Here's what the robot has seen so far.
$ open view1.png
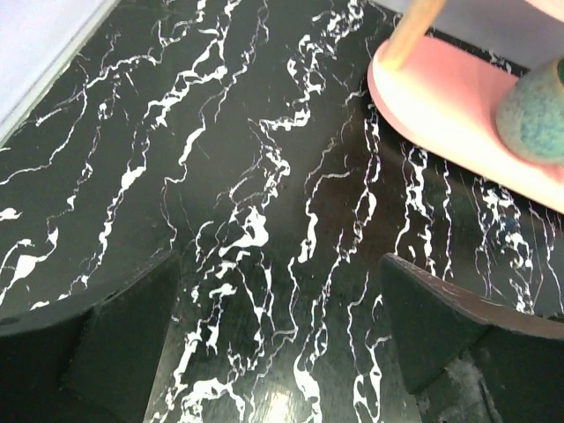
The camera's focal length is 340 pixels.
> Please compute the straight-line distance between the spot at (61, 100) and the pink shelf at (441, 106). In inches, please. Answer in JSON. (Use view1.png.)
{"result_in": 16.2}
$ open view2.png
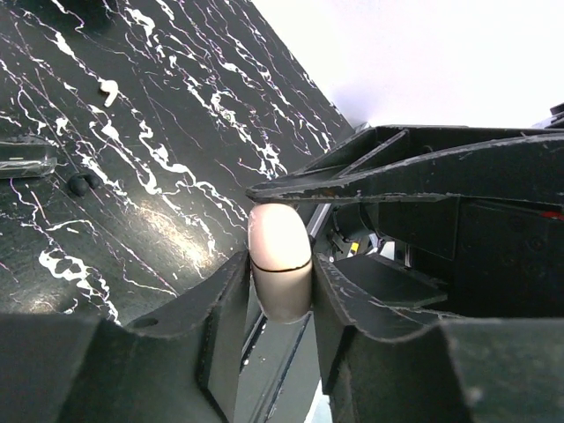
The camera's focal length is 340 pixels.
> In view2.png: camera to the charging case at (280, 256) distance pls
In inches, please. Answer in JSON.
{"result_in": 4.8}
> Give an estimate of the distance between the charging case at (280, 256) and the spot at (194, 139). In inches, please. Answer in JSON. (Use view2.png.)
{"result_in": 15.1}
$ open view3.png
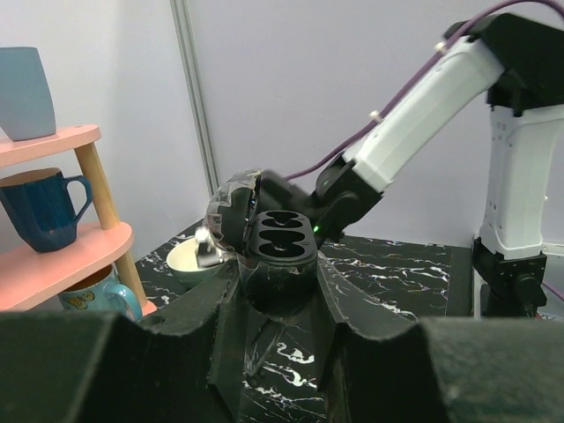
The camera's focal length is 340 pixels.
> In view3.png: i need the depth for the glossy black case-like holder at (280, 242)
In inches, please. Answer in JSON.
{"result_in": 4.9}
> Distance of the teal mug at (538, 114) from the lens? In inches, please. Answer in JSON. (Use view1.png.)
{"result_in": 14.0}
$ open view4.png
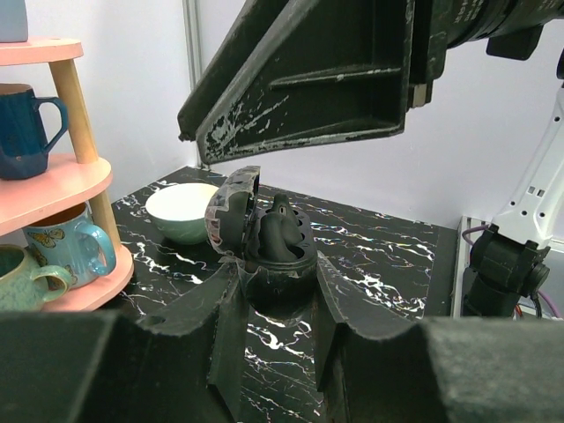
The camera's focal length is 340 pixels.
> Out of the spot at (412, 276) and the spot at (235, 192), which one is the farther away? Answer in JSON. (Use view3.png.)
{"result": "spot at (412, 276)"}
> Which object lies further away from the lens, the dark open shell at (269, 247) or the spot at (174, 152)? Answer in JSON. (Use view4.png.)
{"result": "spot at (174, 152)"}
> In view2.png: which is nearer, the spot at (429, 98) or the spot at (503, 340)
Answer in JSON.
{"result": "spot at (503, 340)"}
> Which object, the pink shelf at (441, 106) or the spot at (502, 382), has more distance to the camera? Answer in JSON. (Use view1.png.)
{"result": "pink shelf at (441, 106)"}
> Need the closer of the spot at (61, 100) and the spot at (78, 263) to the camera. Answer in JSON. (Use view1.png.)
{"result": "spot at (78, 263)"}
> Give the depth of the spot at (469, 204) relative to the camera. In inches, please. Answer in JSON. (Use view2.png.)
{"result_in": 5.7}
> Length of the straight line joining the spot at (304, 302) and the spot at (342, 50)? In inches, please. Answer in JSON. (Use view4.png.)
{"result_in": 3.7}
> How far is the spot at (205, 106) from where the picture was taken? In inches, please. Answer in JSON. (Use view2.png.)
{"result_in": 19.5}
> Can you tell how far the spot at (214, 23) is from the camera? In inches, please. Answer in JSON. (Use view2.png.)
{"result_in": 22.1}
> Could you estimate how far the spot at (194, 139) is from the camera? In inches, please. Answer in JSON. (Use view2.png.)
{"result_in": 18.3}
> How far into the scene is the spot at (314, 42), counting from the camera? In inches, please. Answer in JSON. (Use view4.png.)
{"result_in": 4.9}
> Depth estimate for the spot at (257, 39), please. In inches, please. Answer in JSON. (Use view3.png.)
{"result_in": 33.0}
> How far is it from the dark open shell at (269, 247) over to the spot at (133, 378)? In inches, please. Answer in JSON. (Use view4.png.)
{"result_in": 2.6}
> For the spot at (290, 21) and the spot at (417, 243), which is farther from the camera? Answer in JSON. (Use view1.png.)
{"result": "spot at (290, 21)"}
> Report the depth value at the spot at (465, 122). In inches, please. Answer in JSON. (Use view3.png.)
{"result_in": 28.3}
